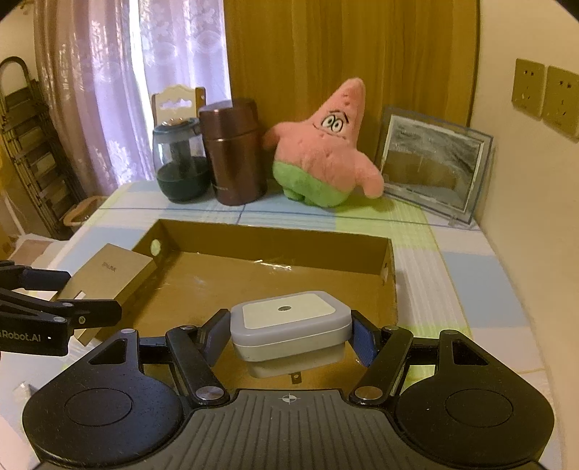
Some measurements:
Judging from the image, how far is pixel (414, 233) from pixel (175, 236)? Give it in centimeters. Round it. Straight line: 39 cm.
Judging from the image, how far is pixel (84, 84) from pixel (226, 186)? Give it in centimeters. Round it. Straight line: 161 cm.
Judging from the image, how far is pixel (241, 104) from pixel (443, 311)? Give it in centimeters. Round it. Straight line: 45 cm.
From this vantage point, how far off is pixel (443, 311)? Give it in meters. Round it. That's 0.30 m.
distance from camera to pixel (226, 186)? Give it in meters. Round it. It's about 0.49 m away.
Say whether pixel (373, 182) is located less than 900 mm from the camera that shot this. yes
